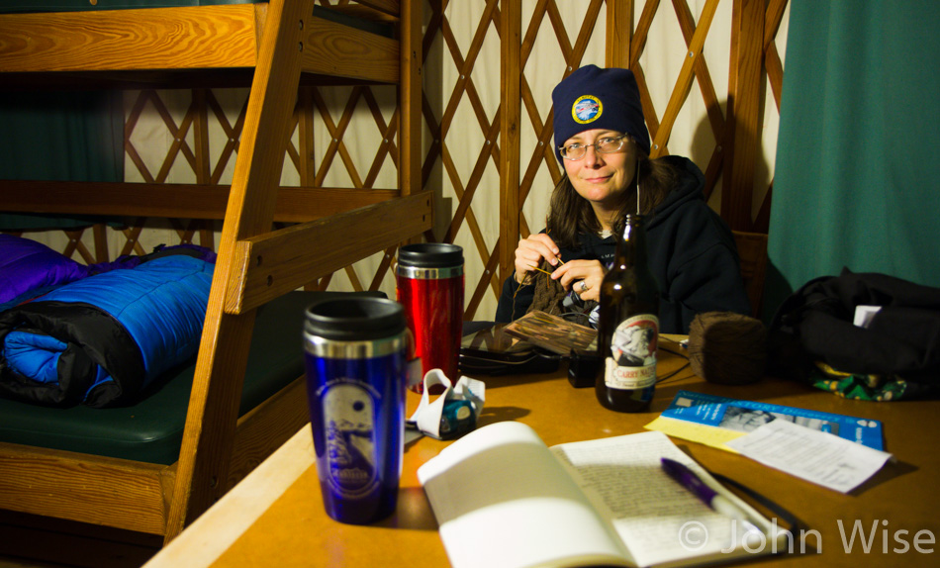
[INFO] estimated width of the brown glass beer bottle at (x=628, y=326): 6 cm
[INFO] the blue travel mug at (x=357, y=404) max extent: 18 cm
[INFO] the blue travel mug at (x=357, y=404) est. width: 7 cm
